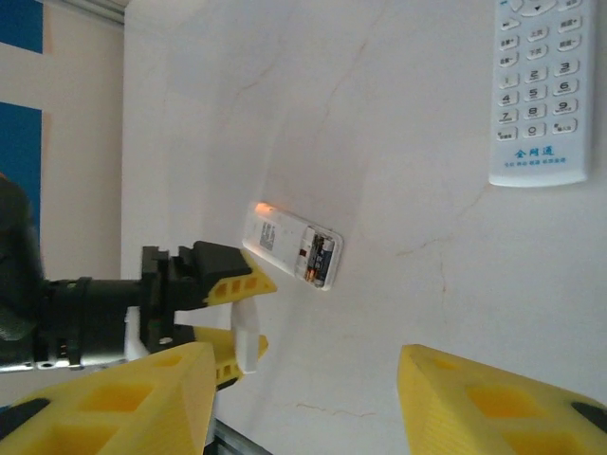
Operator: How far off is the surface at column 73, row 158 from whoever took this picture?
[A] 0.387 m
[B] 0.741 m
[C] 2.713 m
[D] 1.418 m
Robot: B
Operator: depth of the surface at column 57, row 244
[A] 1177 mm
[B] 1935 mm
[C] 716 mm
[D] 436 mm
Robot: C
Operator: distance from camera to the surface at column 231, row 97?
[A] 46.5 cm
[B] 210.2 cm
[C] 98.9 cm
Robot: A
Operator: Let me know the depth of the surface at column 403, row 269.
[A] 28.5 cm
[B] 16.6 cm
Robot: A
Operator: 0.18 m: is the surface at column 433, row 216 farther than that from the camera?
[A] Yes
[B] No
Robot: A
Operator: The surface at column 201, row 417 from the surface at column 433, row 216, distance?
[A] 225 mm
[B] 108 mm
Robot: A
